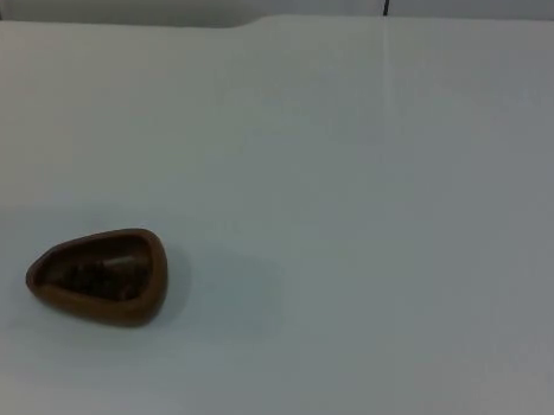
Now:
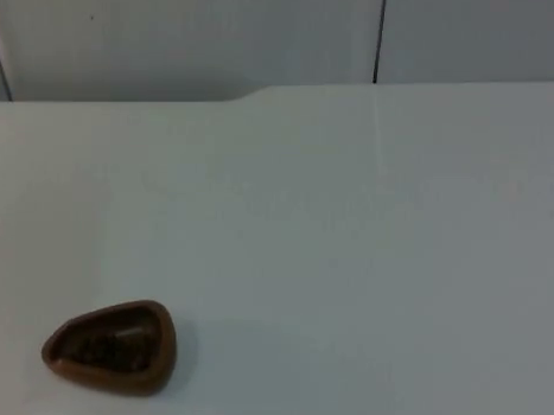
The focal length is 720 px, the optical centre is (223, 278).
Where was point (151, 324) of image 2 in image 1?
[142, 253]
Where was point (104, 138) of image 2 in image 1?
[98, 62]
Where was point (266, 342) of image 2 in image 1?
[262, 276]
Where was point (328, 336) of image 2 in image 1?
[326, 272]
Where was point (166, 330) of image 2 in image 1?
[158, 260]
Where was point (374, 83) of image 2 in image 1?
[384, 16]
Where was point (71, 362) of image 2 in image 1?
[57, 288]
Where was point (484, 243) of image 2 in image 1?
[493, 184]
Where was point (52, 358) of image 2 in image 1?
[37, 284]
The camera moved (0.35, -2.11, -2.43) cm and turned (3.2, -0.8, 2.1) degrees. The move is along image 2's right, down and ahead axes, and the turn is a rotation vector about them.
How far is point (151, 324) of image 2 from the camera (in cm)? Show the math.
In image 1: (142, 253)
Lens distortion: small
Without the rotation = (142, 253) rotated by (-3.2, 0.8, -2.1) degrees = (152, 296)
Disparity in y = 296 - 324 = -28 px
Pixels from centre = 296 - 278 = 18 px
Depth = (focal length * move down - pixels from centre * move ahead) / disparity = (720 * (-2.11) - 18 * (-2.43)) / (-28) = (-1519.2 - (-43.74)) / (-28) = -1475.46 / (-28) = 52.7 cm
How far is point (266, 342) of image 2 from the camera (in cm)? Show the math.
In image 1: (262, 276)
Lens distortion: small
Without the rotation = (262, 276) rotated by (-3.2, 0.8, -2.1) degrees = (273, 315)
Disparity in y = 315 - 342 = -27 px
Pixels from centre = 315 - 278 = 37 px
Depth = (focal length * move down - pixels from centre * move ahead) / disparity = (720 * (-2.11) - 37 * (-2.43)) / (-27) = (-1519.2 - (-89.91)) / (-27) = -1429.29 / (-27) = 52.9 cm
